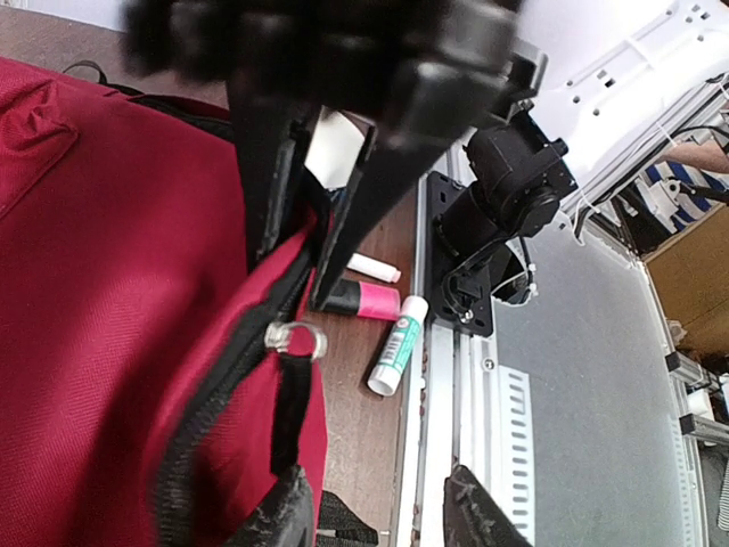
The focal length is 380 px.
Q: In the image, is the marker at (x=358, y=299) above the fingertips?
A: Yes.
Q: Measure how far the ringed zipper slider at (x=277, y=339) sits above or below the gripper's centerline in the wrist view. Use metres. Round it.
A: 0.03 up
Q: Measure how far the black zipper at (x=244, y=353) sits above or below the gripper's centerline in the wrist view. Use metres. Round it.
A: 0.03 up
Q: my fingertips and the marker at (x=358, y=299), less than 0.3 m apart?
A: Yes.
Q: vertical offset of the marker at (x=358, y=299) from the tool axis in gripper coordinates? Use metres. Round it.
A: 0.04 down
